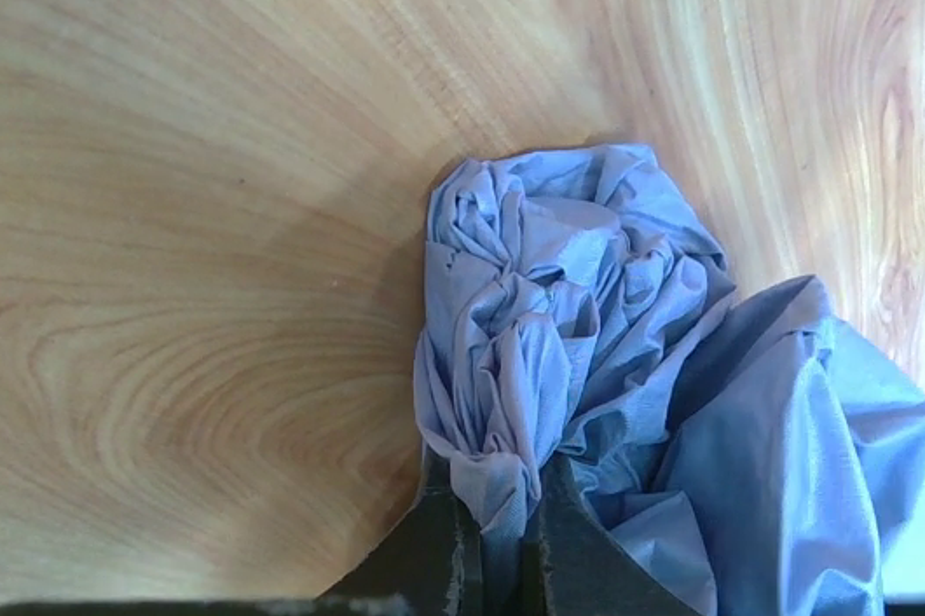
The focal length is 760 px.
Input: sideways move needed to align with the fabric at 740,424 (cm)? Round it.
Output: 5 cm to the right
